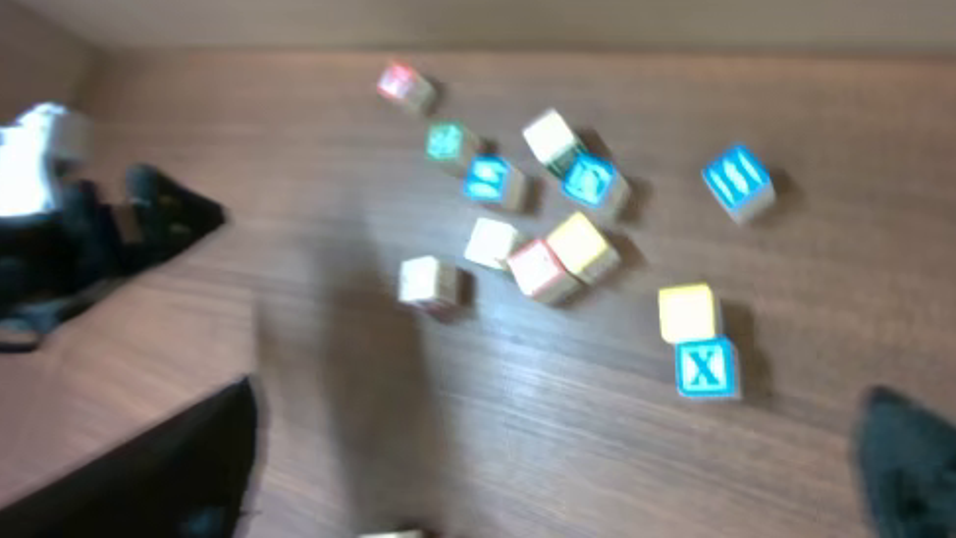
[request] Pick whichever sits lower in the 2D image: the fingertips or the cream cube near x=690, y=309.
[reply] the fingertips
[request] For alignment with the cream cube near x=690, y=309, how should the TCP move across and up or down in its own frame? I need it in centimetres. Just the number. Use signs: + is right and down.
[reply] (7.3, 14.7)
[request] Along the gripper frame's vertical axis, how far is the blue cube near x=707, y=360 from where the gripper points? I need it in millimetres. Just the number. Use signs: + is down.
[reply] 164
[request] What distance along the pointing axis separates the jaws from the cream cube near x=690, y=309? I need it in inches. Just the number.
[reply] 9.1
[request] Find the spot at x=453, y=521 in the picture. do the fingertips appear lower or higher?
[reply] higher
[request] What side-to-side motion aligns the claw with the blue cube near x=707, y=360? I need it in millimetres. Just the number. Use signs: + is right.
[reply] 80
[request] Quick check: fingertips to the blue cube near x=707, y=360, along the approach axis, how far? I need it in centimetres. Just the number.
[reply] 20.7
